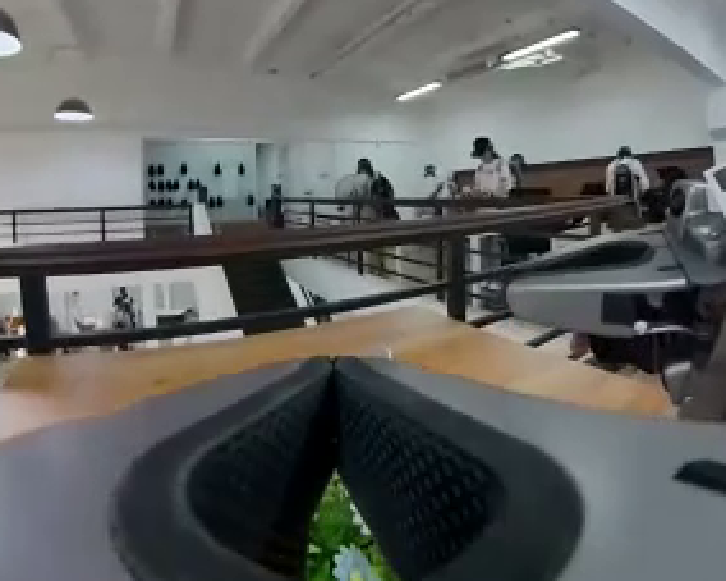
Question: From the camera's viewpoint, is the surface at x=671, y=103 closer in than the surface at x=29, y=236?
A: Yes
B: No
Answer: A: Yes

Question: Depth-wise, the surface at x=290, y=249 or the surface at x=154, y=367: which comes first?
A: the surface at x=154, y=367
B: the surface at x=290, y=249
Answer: A: the surface at x=154, y=367

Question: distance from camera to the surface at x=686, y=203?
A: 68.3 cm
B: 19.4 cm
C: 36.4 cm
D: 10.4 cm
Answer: B: 19.4 cm

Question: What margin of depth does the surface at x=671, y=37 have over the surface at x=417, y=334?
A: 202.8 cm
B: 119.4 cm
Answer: B: 119.4 cm

